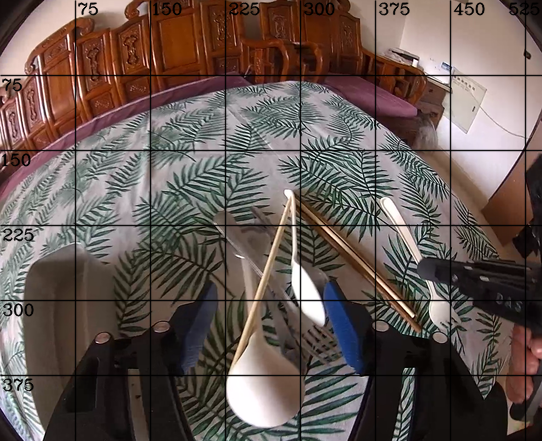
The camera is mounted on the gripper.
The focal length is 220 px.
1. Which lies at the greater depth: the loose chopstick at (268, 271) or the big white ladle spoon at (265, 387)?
the loose chopstick
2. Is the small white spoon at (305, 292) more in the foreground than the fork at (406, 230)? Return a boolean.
true
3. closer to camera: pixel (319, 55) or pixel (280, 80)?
pixel (319, 55)
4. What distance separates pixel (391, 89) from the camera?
approximately 97.5 centimetres
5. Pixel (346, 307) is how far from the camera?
approximately 9.0 centimetres
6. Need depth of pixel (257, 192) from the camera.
approximately 26.9 centimetres
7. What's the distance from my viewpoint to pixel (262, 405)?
approximately 10.2 centimetres
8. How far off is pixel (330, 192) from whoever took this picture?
approximately 27.5 centimetres
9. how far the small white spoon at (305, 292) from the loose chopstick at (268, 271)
approximately 3.8 centimetres
